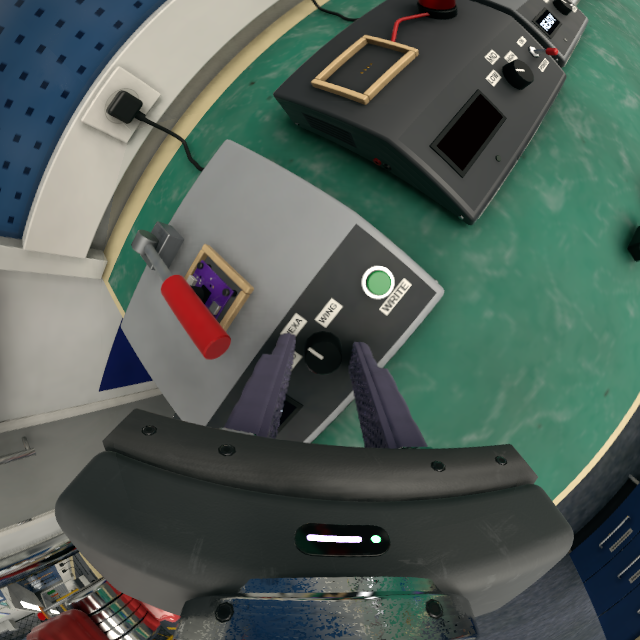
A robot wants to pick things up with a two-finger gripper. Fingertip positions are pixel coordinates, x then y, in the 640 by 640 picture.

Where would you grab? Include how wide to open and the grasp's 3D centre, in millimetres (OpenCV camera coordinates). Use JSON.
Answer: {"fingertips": [[183, 273], [241, 362]], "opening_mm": 90, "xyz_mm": [-83, -4, 198]}

